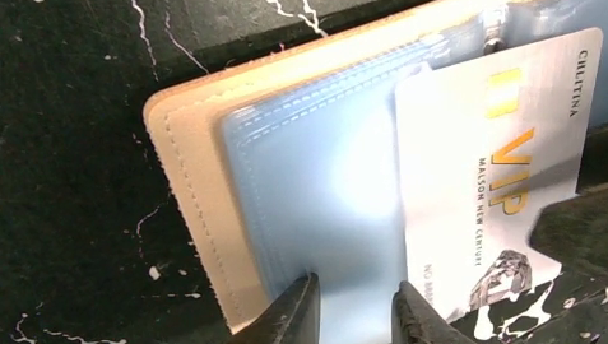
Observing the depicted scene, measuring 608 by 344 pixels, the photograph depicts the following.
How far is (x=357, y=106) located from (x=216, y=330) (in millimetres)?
73

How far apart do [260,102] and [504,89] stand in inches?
2.34

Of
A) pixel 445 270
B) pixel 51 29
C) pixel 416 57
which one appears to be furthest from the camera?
pixel 445 270

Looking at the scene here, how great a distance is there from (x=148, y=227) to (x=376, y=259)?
5.9 centimetres

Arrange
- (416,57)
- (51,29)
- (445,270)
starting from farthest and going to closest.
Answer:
(445,270), (416,57), (51,29)

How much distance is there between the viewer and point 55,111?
0.105 m

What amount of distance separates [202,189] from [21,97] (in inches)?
1.43

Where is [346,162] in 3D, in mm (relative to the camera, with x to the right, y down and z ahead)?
(10, -2, 128)

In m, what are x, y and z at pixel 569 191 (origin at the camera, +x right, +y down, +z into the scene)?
(0.077, 0.006, 0.153)

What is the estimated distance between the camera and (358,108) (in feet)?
0.402

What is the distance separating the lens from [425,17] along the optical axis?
120 millimetres

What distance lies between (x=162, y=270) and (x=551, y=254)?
9.3 centimetres

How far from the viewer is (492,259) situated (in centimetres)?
16.1

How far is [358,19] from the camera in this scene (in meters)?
0.118

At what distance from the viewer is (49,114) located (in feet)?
0.344

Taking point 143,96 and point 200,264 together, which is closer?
point 143,96

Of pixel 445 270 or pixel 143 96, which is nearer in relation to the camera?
pixel 143 96

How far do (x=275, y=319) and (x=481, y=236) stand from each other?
2.90 inches

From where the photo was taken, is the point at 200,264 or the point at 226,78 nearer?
the point at 226,78

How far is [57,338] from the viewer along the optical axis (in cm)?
13.1

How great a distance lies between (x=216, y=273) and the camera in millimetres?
133

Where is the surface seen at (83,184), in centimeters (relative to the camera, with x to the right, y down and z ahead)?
(-4.3, 0.3, 11.4)

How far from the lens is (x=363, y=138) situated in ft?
0.415
